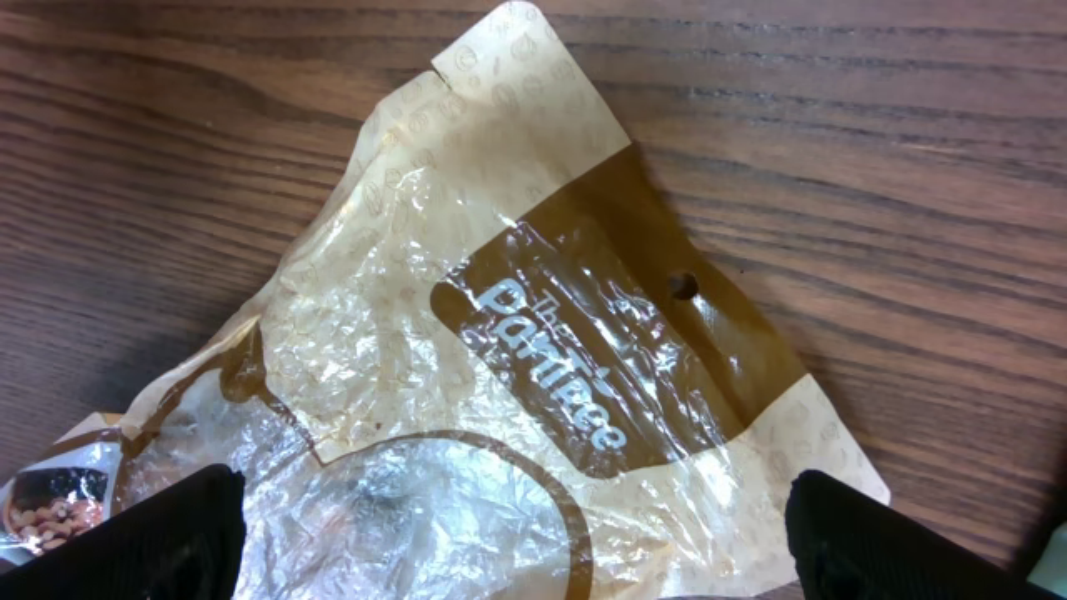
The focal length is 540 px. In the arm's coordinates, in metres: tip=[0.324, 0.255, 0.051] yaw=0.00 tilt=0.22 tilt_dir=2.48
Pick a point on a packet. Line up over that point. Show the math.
Packet: pixel (520, 419)
Where the gripper would land: (558, 387)
Offset right in the picture ~ -0.010 m
Offset up in the picture ~ -0.009 m
Picture right, in the arm's axes = (cos(yaw), sin(yaw)) = (cos(0.00), sin(0.00)) = (1.000, 0.000)
Picture up, in the arm's axes = (-sin(yaw), cos(yaw)) = (0.000, 1.000)
Move = offset right * picture right + offset up * picture up = -0.010 * (1.000, 0.000) + (-0.009) * (0.000, 1.000) = (-0.010, -0.009) m
Target = tip + move = (0.324, 0.255) + (-0.010, -0.009) = (0.314, 0.246) m
Length of the move = sqrt((-0.010)**2 + (-0.009)**2) = 0.013 m
Already lined up (within 0.02 m)? 0.013 < 0.02, so yes
